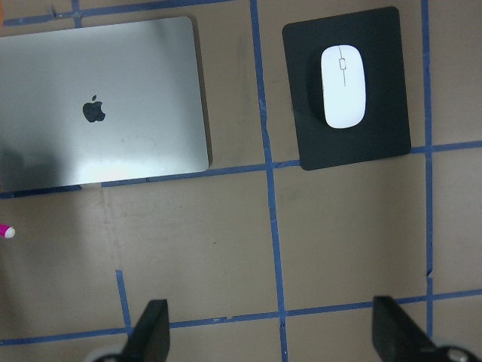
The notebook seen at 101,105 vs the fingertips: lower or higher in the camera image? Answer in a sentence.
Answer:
In the camera image, the notebook seen at 101,105 appears higher than the fingertips.
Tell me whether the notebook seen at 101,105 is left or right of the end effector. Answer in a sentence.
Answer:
From the hand's current position, the notebook seen at 101,105 is to the left.
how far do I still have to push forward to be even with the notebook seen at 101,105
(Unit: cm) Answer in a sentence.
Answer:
Only counting the approach direction, the notebook seen at 101,105 is forward of the fingertip plane by 35.1 centimetres.
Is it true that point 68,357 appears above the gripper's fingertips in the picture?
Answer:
No.
